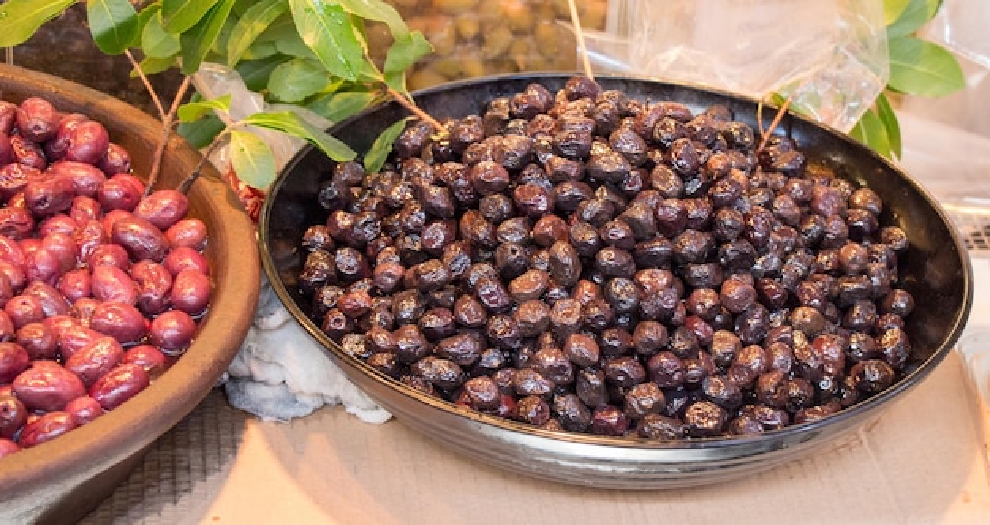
Operator: does the camera sit more than 2 m from the white cloth
Yes or no?
Robot: No
Operator: Range to the green leaf at (302, 133)? (Unit: meters)
Robot: Roughly 0.780 m.
Operator: The white cloth at (290, 370) is how far from the green leaf at (302, 133)? (Unit: meters)
Robot: ~0.128 m
Operator: Guess how far the bowl of olives at (620, 275) is from the lens. (Unit: meters)
Robot: Looks like 0.747 m.
